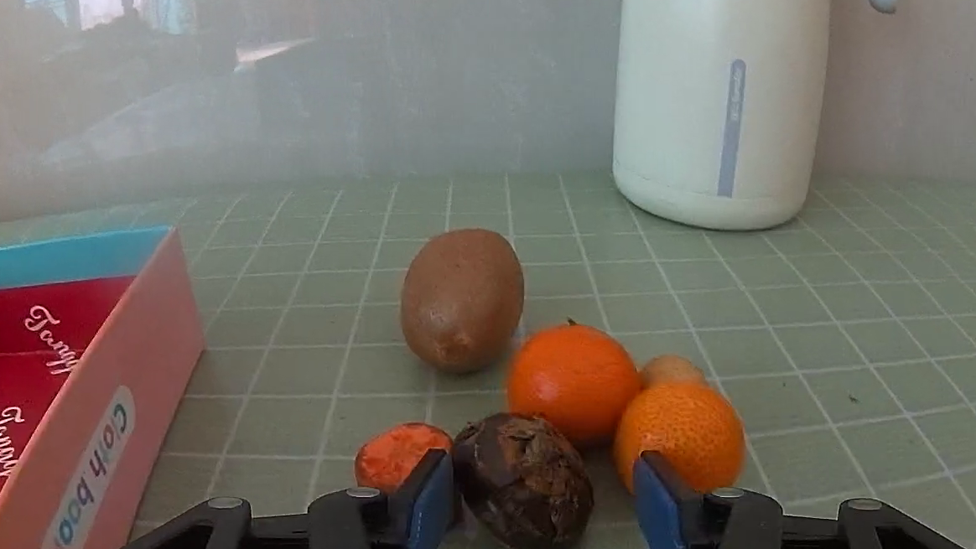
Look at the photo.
If a robot correctly reported which side of the white jug the brown fruit at 462,297 is on, what did it report, right or left? left
If the white jug were moved to exactly where the dark wrinkled fruit at 523,479 is, would it look smaller in the photo? no
If this photo were printed and then turned round through a full circle, which side would the white jug be on, right or left? right
Which of the dark wrinkled fruit at 523,479 or the brown fruit at 462,297 would a wiper moving downward from the image's top border reach sooner? the brown fruit
Counting pixel rows from the top of the image, which of the dark wrinkled fruit at 523,479 or the white jug has the higher row index? the dark wrinkled fruit
When rendering a z-buffer whose values increase with distance from the camera, which has the larger value, the dark wrinkled fruit at 523,479 or the brown fruit at 462,297? the brown fruit
